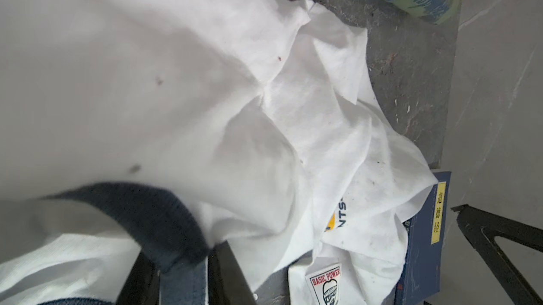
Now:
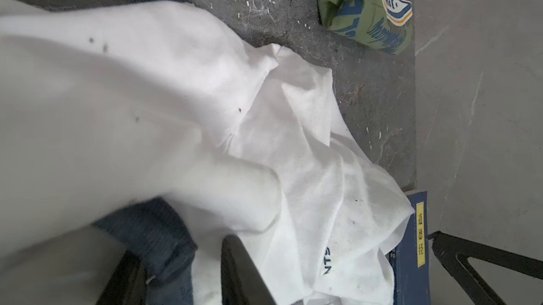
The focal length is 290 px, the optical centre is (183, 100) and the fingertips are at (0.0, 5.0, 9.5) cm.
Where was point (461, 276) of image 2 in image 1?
[484, 250]
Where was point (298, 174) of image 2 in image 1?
[325, 130]
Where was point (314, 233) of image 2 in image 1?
[332, 187]
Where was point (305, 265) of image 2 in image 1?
[319, 216]
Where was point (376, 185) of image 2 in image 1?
[400, 153]
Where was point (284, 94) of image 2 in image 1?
[315, 50]
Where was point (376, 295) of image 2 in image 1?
[388, 254]
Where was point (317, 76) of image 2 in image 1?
[351, 35]
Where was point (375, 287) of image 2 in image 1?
[388, 246]
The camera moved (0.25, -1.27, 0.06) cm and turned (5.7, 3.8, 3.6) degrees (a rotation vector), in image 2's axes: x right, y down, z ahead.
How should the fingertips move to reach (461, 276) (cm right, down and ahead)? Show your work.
In image 1: (484, 250)
Lens distortion: small
Corrected for the turn = (484, 250) rotated by (-5.7, -3.8, -3.6) degrees = (470, 258)
Shift in y = 258 − 276 = -18 px
Pixels from centre = 258 − 100 = 158 px
Depth = (focal length × move down − pixels from centre × move ahead) ÷ shift = (290 × (-1.27) − 158 × 0.06) ÷ (-18) = (-368.3 − 9.48) ÷ (-18) = -377.78 ÷ (-18) = 21.0 cm
Right of the camera ≈ 20.2 cm
Down from the camera ≈ 12.0 cm
From the fingertips = (right, down, depth) − fingertips = (20.2, 12.0, 21.0) − (0.0, 5.0, 9.5) = (20.2, 7.0, 11.5) cm
Between the fingers? no
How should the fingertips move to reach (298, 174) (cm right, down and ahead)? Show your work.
In image 1: (325, 130)
Lens distortion: small, but non-square pixels can throw off triangulation
Depth ≈ 16.5 cm
Right of the camera ≈ 6.5 cm
Down from the camera ≈ 3.9 cm
From the fingertips = (right, down, depth) − fingertips = (6.5, 3.9, 16.5) − (0.0, 5.0, 9.5) = (6.5, -1.1, 7.0) cm
Between the fingers? no
